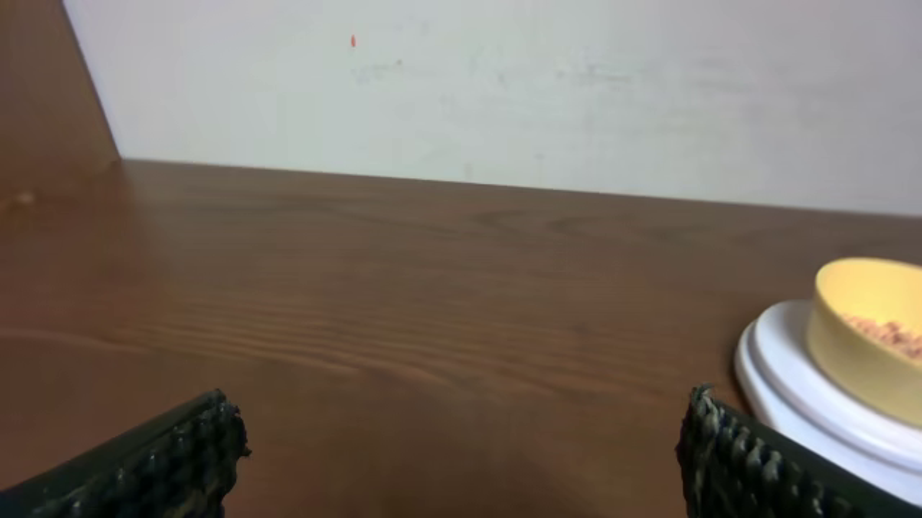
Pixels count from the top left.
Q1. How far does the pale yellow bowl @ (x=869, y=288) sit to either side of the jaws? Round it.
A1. right 27 cm

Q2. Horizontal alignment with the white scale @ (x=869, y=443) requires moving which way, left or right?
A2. right

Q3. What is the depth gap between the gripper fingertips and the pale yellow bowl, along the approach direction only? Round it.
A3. 20 cm

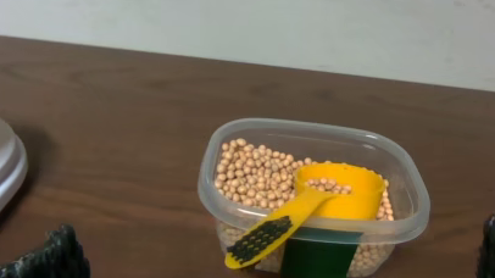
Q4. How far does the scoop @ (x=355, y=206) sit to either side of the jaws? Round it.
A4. right 5 cm

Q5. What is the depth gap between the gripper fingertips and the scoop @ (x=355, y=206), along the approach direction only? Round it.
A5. 15 cm

